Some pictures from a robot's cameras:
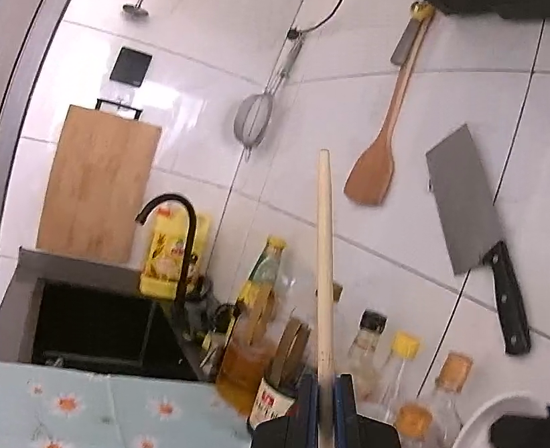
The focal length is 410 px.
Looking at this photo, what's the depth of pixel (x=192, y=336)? 857 mm
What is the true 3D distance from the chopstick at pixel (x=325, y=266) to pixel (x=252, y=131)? 897 mm
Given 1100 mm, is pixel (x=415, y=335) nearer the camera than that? Yes
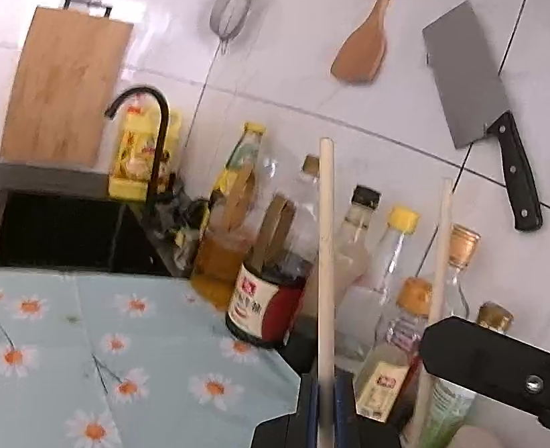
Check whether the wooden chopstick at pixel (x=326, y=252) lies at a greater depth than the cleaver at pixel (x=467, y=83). No
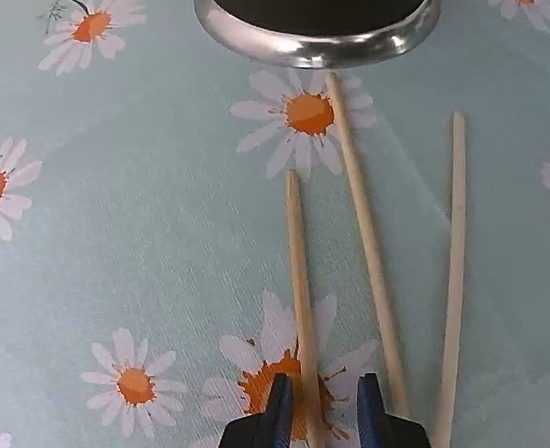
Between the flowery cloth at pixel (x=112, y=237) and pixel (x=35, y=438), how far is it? 82 mm
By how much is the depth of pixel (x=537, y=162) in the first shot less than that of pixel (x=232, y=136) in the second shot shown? 477 mm
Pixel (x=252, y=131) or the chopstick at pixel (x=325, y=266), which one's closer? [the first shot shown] The chopstick at pixel (x=325, y=266)
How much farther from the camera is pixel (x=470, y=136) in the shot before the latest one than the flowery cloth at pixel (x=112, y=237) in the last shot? 265 mm
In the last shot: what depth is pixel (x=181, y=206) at 147 mm
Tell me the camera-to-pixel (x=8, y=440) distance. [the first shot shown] 372 mm
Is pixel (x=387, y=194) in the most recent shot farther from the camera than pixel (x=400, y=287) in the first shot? No
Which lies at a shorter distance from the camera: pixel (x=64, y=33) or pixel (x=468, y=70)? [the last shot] Pixel (x=468, y=70)
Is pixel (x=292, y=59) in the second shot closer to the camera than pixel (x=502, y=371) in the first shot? No
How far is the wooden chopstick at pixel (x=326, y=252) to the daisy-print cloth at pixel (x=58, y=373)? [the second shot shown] 364 mm
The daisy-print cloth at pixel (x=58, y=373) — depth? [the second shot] 368 mm
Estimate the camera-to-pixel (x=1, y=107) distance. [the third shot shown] 177 mm
